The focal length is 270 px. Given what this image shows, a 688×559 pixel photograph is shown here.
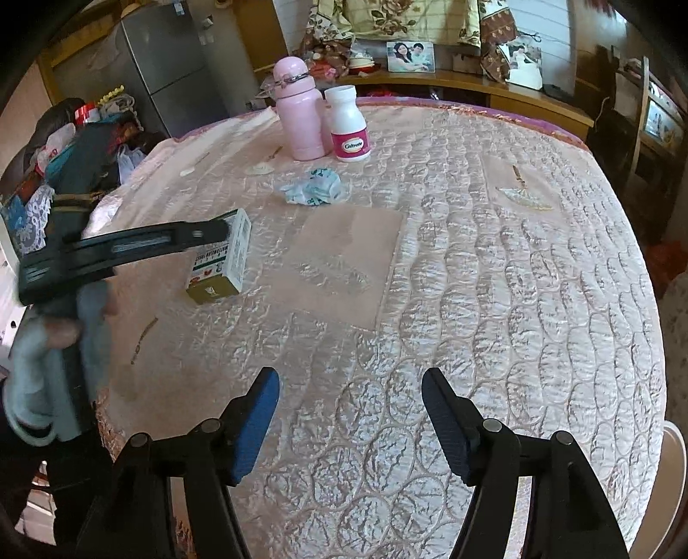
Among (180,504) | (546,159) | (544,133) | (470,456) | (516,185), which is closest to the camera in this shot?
(470,456)

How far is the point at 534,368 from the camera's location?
14.8cm

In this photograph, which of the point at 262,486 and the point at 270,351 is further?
the point at 270,351

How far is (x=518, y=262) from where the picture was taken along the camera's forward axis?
0.649ft

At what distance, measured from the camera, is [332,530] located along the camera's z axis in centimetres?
11.8

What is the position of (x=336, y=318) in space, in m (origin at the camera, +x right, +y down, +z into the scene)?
(-0.007, 0.010, 0.200)

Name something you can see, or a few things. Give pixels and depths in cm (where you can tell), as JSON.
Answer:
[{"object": "grey fridge", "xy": [164, 60]}, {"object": "pink label", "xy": [352, 145], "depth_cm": 30.8}, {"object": "white bin", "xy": [673, 473]}, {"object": "carton", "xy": [226, 258], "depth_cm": 21.9}, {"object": "pink flask", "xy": [299, 116], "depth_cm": 29.5}]

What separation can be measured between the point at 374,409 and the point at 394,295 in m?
0.09

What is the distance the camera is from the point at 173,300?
0.25 metres

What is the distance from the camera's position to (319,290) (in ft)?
0.71

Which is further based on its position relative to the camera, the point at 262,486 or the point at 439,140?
the point at 439,140

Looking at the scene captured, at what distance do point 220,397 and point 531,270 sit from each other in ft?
0.91

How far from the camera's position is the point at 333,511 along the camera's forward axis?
12.6 centimetres

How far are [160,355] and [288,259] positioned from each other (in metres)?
0.16

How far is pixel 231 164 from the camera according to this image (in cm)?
42.1

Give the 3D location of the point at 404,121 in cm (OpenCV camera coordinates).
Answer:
(10.9, -34.5, 40.3)

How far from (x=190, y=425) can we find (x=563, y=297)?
32.4 centimetres

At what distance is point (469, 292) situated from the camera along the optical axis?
19.1cm
